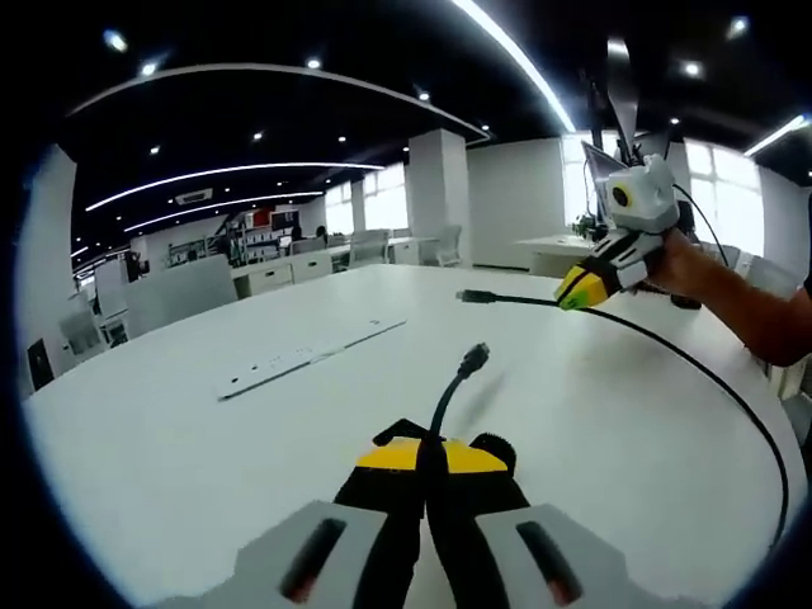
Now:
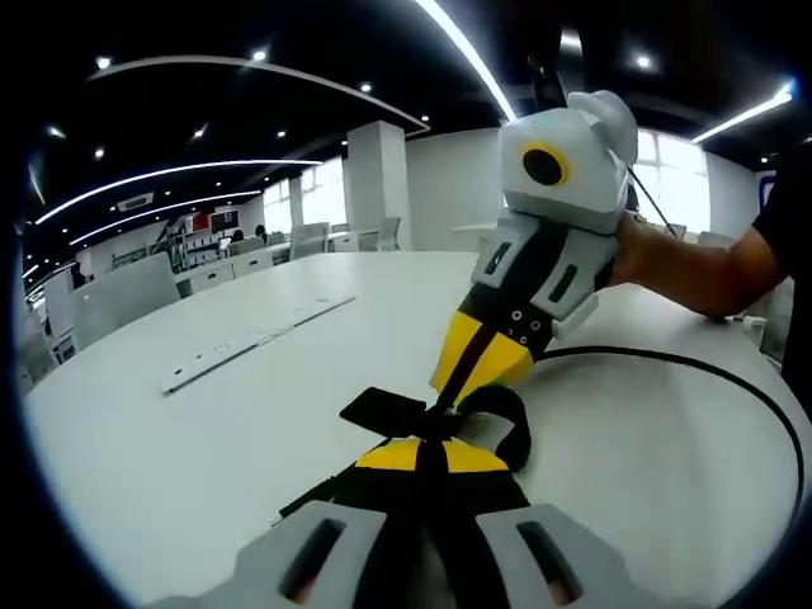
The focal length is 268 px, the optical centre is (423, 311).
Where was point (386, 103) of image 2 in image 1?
[446, 112]
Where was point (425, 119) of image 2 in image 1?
[485, 129]
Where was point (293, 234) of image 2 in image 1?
[354, 237]
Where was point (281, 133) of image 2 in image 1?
[341, 138]
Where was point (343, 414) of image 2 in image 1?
[375, 440]
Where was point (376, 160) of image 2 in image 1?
[437, 167]
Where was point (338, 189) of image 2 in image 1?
[400, 194]
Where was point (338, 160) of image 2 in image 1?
[400, 166]
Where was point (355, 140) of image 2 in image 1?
[417, 146]
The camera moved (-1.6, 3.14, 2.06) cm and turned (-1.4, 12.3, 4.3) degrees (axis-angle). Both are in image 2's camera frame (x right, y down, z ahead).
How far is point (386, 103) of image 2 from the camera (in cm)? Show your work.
Match in image 1: (446, 112)
Lens distortion: too large to triangulate
Estimated depth ≈ 293.2 cm
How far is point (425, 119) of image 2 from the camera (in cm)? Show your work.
Match in image 1: (485, 129)
Lens distortion: too large to triangulate
Estimated depth ≈ 388.8 cm
